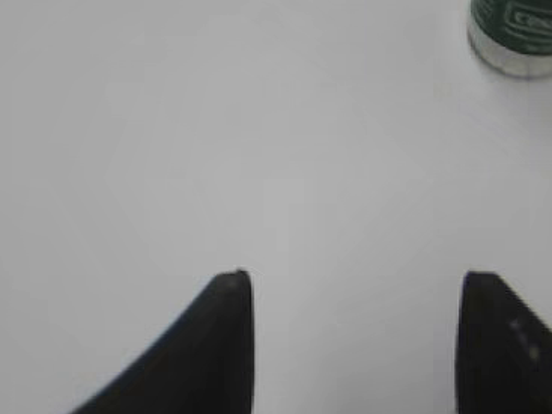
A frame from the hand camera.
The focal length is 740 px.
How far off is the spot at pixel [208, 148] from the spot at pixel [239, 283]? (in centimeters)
25.7 cm
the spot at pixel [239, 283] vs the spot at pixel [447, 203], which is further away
The spot at pixel [447, 203]
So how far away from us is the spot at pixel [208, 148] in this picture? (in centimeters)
36.6 cm
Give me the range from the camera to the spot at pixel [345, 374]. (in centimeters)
32.5 cm
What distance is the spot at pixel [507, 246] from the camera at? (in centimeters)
33.8 cm
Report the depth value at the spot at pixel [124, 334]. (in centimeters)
33.8 cm
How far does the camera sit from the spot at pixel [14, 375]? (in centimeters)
33.6 cm
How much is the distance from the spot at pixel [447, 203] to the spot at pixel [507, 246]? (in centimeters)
3.3 cm
